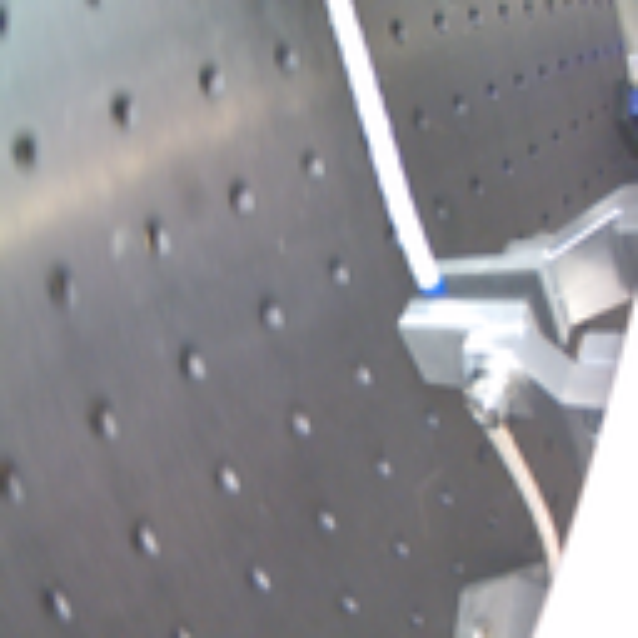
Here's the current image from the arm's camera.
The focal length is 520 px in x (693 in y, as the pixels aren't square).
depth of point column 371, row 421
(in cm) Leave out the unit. 15.8
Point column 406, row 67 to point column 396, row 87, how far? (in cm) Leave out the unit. 0.9
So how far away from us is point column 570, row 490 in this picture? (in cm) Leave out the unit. 23.9
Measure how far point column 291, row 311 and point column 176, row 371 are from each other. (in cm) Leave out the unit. 3.5
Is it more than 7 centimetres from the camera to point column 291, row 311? Yes
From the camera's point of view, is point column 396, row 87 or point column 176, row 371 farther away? point column 396, row 87
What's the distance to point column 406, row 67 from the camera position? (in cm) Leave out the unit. 16.9
